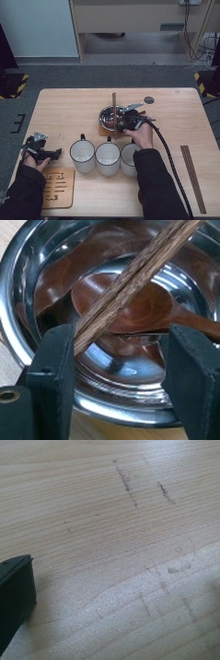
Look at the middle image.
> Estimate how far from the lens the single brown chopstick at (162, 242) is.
118 mm
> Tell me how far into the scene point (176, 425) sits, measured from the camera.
98 mm
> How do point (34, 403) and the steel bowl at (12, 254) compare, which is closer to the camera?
point (34, 403)
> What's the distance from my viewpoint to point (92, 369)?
139 mm
